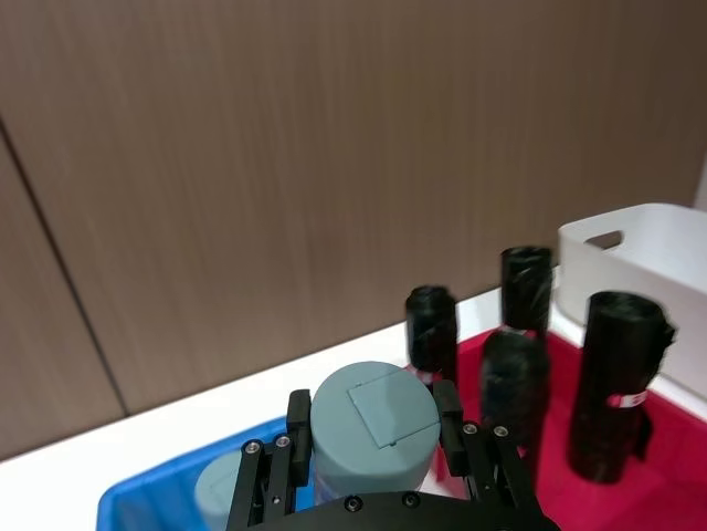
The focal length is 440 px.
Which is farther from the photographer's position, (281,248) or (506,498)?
(281,248)

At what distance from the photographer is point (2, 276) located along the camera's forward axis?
385 mm

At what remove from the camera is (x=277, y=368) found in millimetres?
538

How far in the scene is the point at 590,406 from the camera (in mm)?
334

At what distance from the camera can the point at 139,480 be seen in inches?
12.32

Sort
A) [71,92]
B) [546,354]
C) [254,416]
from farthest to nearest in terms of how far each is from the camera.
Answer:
[254,416], [71,92], [546,354]

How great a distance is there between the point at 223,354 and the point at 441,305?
0.946ft

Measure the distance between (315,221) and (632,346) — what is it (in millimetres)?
327

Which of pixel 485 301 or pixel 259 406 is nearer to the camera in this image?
pixel 259 406

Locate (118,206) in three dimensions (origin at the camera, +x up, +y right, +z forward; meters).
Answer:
(0.050, -0.222, 0.406)

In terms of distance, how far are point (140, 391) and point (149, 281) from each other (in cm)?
13.2

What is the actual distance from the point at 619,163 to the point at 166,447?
74.7cm

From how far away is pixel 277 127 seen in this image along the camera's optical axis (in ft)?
1.456

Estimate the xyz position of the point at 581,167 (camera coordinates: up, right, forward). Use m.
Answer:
(0.139, 0.345, 0.657)

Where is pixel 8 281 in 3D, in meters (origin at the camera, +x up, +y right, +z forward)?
(-0.020, -0.312, 0.388)

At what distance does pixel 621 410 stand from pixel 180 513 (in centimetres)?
34.5

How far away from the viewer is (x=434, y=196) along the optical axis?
55.9cm

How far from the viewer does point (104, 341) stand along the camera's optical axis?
444mm

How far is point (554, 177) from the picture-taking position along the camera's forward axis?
639 millimetres

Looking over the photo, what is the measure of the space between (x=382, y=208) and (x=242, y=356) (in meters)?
0.246

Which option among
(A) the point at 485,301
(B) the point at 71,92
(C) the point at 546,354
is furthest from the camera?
(A) the point at 485,301

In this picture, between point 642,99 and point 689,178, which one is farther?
point 689,178

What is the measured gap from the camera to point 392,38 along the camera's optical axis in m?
0.462
